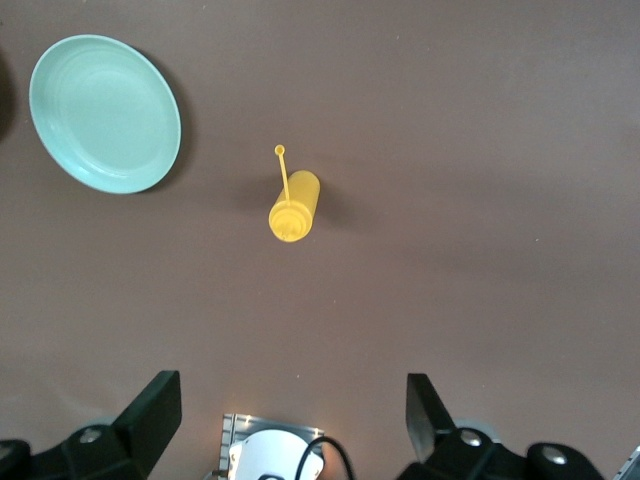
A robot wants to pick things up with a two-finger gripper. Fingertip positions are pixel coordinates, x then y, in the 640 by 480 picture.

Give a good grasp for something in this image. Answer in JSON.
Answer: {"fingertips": [[257, 206], [328, 218]]}

